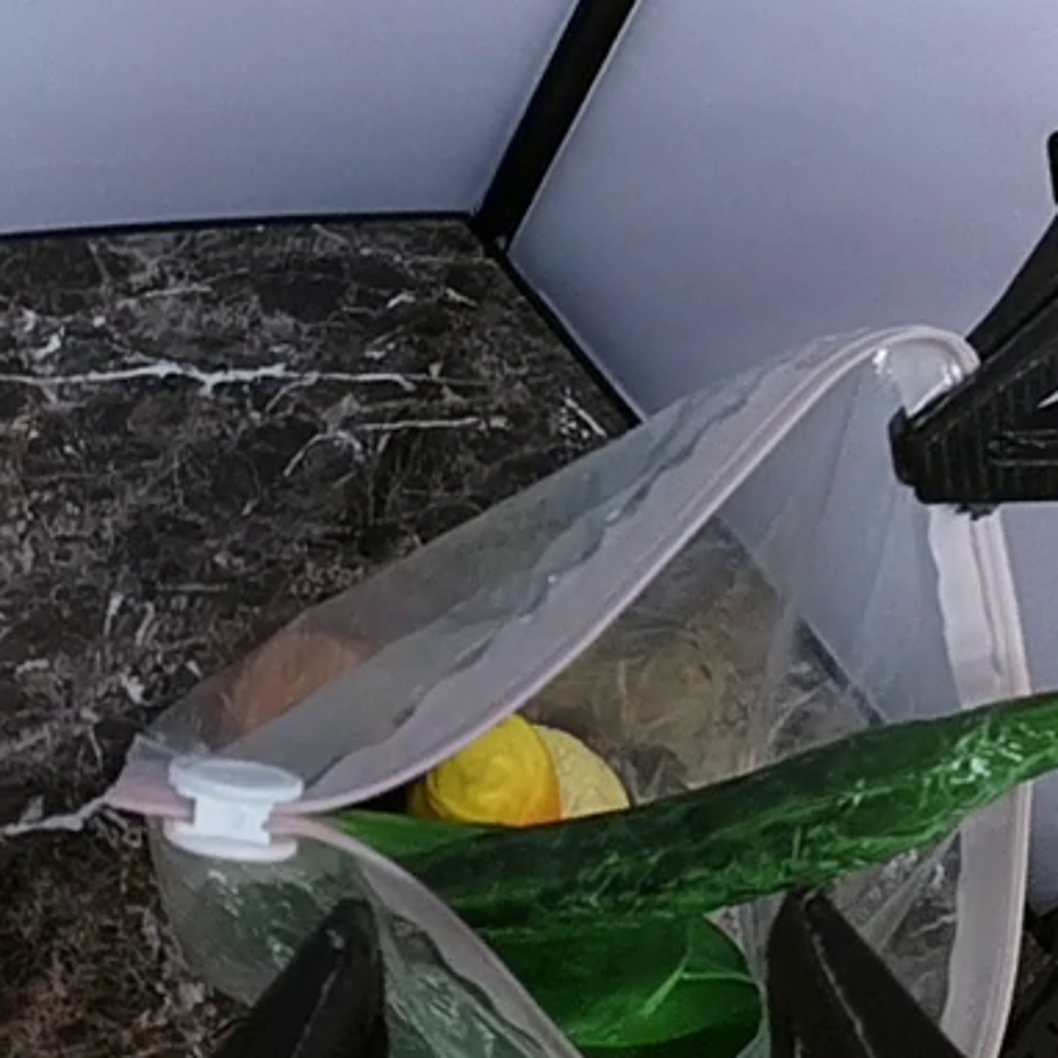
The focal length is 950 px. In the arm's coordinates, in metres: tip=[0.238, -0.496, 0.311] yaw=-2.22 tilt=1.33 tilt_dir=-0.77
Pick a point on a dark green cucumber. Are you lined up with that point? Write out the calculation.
Dark green cucumber: pixel (804, 812)
Spot straight below the gripper: below the picture
Gap right in the picture ≈ 0.070 m
Gap up in the picture ≈ 0.049 m
Picture right, in the arm's axes = (cos(yaw), sin(yaw)) = (cos(-2.22), sin(-2.22)) = (-0.605, -0.797)
Picture up, in the arm's axes = (-sin(yaw), cos(yaw)) = (0.797, -0.605)
Move = gap right × picture right + gap up × picture up = 0.070 × (-0.605, -0.797) + 0.049 × (0.797, -0.605) = (-0.003, -0.085) m
Target = tip + move = (0.238, -0.496) + (-0.003, -0.085) = (0.235, -0.581) m
Length of the move = √((-0.003)² + (-0.085)²) = 0.085 m
Lined up (within 0.02 m)? 0.085 ≥ 0.02, so no
